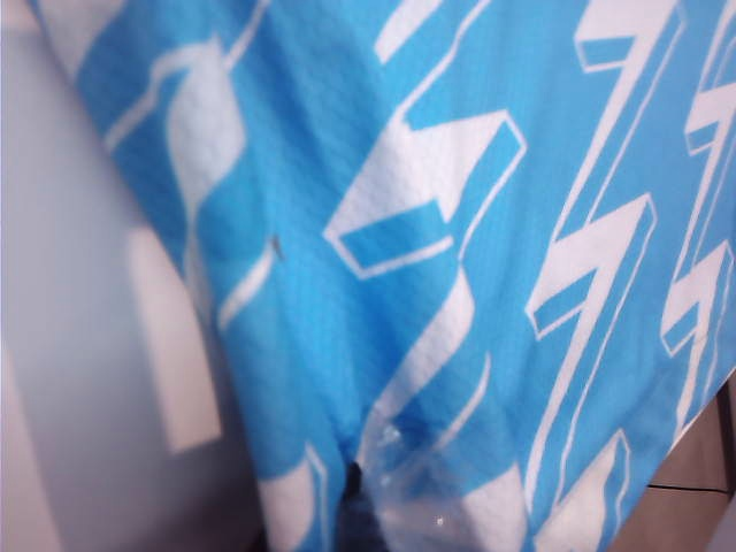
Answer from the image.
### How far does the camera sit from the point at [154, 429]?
In this image, the depth of the point at [154, 429] is roughly 3.4 inches.

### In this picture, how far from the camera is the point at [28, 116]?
Looking through the camera, the point at [28, 116] is about 2.9 inches away.

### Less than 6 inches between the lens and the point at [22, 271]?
Yes.

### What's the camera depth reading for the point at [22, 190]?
Relative to the camera, the point at [22, 190] sits at a depth of 2.9 inches.

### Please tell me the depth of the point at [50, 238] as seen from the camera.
The image puts the point at [50, 238] at a depth of 3.0 inches.

